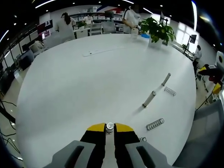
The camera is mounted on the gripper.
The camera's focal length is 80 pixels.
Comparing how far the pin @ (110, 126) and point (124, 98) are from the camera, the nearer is the pin @ (110, 126).
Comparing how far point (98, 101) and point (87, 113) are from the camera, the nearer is point (87, 113).
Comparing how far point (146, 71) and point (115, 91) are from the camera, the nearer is point (115, 91).
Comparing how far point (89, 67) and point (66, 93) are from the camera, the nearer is point (66, 93).
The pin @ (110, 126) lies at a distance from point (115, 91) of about 12.8 centimetres.
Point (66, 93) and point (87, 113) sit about 10.2 centimetres from each other.
